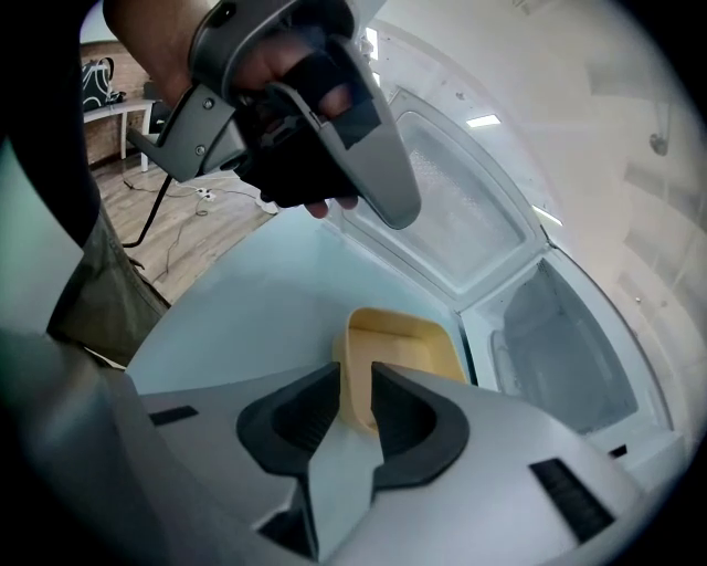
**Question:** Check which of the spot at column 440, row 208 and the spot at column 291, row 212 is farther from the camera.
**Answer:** The spot at column 291, row 212

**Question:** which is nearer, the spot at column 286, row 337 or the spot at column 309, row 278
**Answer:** The spot at column 286, row 337

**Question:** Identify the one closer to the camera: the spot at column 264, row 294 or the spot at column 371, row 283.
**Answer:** The spot at column 264, row 294

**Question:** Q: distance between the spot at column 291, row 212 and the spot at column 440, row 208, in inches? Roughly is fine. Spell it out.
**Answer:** Ten inches

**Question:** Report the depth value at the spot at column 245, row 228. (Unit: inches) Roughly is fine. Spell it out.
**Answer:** Forty-nine inches

